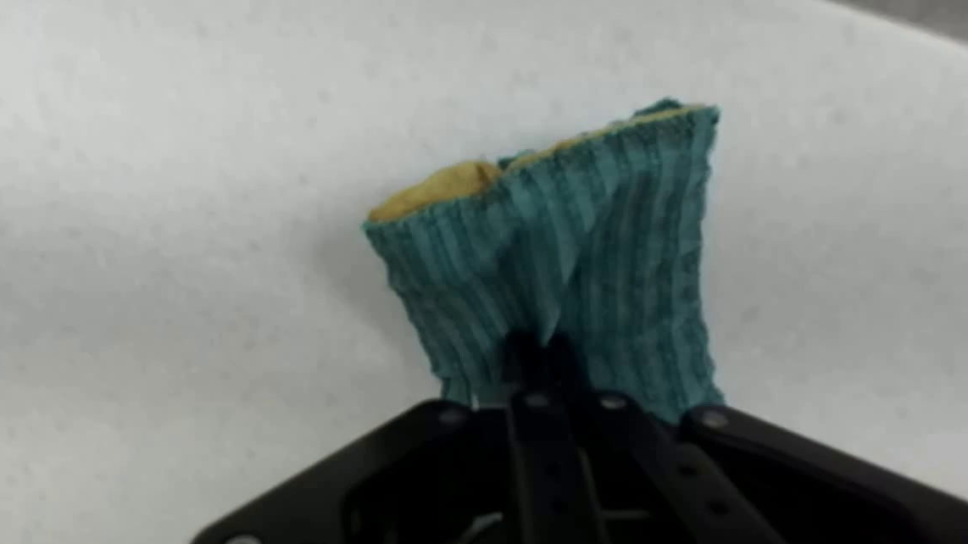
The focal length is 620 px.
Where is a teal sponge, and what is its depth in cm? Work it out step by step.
Pixel: (633, 263)
Endpoints: (384, 265), (700, 260)
Apparent size = √((700 − 384)² + (265 − 260)²) = 316 px
True size ≈ 7.7 cm
Depth = focal length × true size / apparent size = 620 × 7.7 / 316 = 15.1 cm
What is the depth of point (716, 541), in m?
0.081
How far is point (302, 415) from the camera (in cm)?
19.1
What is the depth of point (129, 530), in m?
0.211
